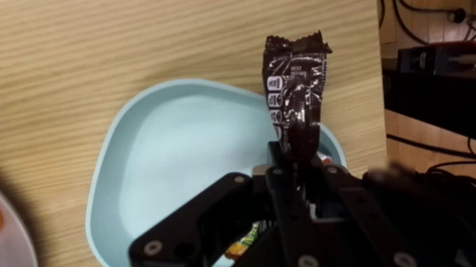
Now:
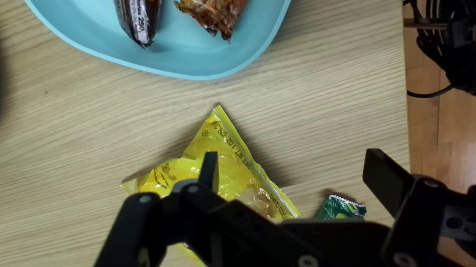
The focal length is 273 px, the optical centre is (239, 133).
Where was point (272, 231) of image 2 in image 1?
on the gripper
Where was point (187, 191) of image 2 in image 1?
on the gripper
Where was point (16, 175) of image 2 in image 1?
out of view
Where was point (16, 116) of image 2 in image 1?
out of view
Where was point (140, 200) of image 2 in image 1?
on the gripper
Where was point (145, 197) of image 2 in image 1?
on the gripper
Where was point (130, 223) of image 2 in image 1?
on the gripper
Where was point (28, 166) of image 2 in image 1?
out of view
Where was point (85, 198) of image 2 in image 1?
out of view
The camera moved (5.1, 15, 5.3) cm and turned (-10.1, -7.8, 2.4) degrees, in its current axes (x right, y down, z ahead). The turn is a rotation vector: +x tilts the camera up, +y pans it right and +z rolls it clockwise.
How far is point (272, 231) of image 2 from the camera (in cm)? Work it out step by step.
In image 1: it moves with the camera, so can't triangulate
Depth by eye ≈ 8.3 cm
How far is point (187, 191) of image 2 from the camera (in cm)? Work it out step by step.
In image 1: it moves with the camera, so can't triangulate
Depth by eye ≈ 11.4 cm
